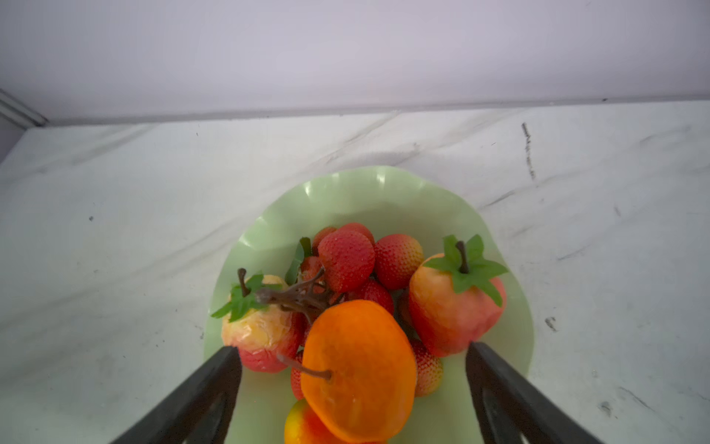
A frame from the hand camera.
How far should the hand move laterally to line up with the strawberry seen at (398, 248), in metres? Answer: Close to 0.036 metres right.
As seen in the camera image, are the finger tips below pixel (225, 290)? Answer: Yes.
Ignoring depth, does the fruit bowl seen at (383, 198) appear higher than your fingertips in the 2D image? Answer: Yes.
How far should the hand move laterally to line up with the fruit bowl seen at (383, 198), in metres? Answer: Close to 0.031 metres right.
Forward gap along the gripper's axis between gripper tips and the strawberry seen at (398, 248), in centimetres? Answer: 8.7 centimetres ahead.
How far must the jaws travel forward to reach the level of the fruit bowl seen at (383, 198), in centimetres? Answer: Estimated 14.3 centimetres.
